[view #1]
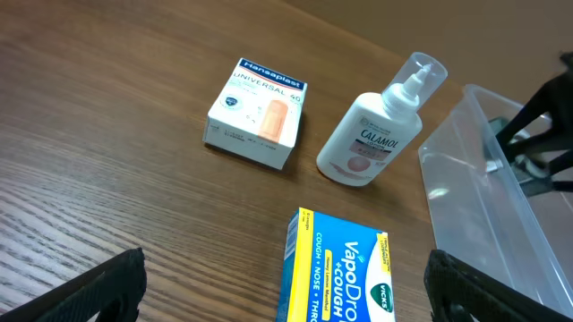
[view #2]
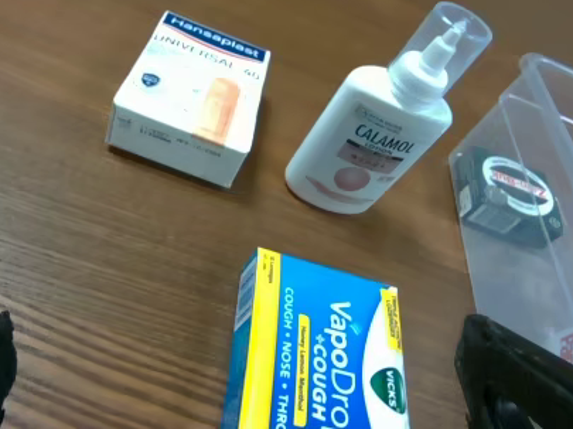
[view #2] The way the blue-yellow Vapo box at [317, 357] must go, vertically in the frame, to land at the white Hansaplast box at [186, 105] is up.
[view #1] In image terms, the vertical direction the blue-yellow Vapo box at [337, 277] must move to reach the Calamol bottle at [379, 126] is up.
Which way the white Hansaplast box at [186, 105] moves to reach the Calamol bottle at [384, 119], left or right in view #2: right.
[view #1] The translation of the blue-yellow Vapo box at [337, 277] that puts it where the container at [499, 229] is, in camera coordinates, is 132 millimetres right, 28 millimetres up and 23 millimetres forward.
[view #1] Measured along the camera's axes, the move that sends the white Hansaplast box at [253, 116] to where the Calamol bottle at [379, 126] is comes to 106 millimetres right, 12 millimetres down and 25 millimetres back.
